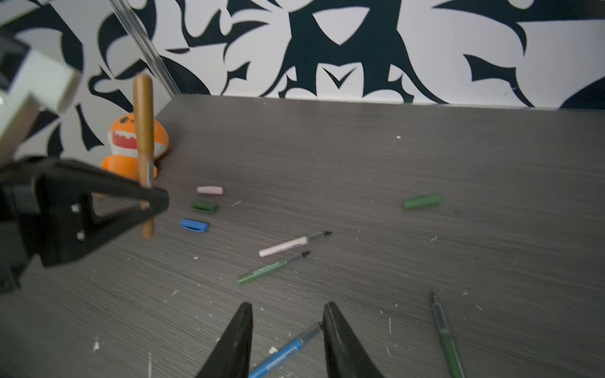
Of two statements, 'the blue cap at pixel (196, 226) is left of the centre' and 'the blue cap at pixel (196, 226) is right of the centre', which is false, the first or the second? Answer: the second
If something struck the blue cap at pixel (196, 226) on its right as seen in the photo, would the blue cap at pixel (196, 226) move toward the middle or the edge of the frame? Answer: the edge
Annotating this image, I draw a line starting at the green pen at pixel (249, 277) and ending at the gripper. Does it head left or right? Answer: right
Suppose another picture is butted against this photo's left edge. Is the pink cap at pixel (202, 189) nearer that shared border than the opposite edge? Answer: yes
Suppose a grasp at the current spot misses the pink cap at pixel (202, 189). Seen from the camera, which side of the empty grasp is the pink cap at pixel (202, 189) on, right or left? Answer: left
